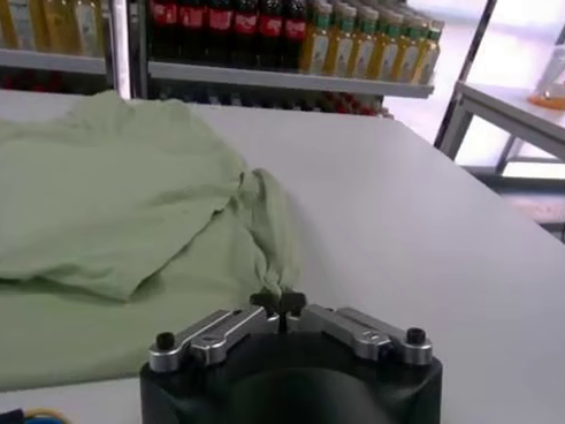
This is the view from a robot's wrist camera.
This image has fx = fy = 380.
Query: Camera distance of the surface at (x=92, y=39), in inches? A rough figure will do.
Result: approximately 37in
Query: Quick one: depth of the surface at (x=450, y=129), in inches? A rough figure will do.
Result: approximately 45in
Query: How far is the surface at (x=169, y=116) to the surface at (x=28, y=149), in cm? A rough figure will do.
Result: approximately 17cm
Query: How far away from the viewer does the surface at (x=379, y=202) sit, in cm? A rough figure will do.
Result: approximately 41cm
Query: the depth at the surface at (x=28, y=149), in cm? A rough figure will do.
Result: approximately 37cm
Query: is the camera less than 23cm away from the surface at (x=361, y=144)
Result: no
